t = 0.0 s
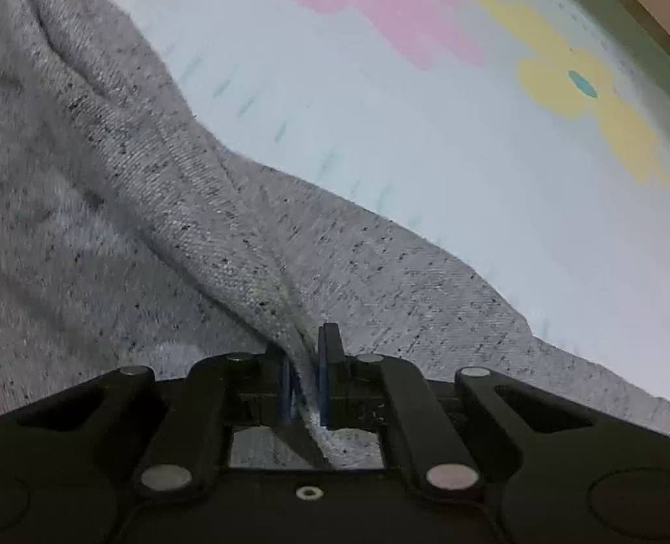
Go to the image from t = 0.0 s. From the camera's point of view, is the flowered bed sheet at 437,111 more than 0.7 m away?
no
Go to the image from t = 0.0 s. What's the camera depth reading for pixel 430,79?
about 0.32 m
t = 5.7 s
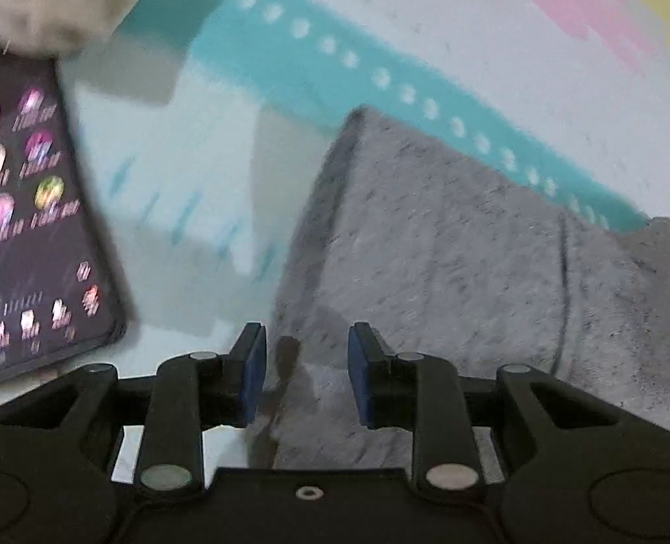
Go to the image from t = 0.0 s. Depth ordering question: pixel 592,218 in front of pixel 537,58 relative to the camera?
yes
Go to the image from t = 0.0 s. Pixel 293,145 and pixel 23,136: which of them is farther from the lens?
pixel 293,145
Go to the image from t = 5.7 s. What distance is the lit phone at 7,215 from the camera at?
about 0.16 m
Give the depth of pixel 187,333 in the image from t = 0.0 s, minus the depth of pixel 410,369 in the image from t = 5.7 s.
0.06 m
